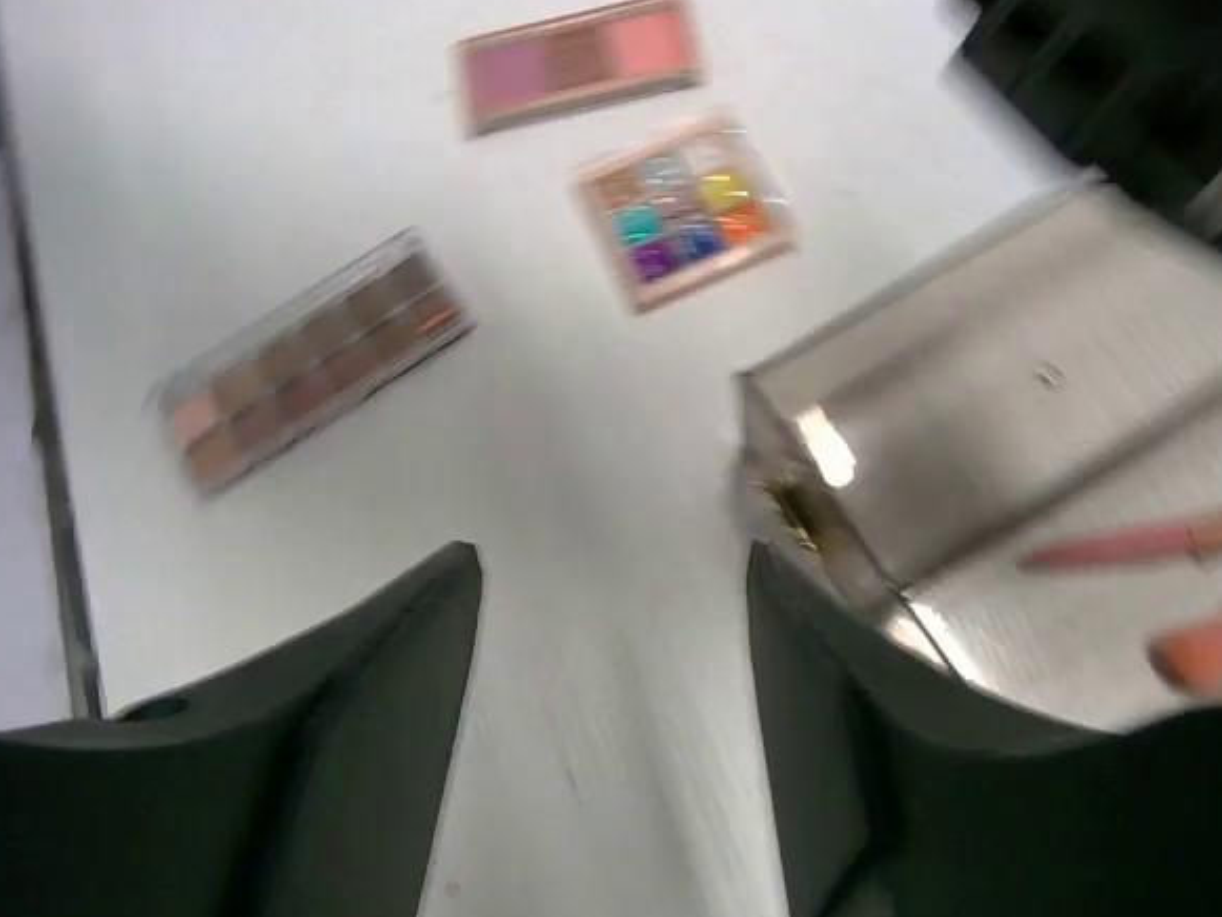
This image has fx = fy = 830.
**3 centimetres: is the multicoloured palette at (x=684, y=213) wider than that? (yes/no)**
yes

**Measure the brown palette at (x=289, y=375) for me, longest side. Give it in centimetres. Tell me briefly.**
My estimate is 12.3 centimetres.

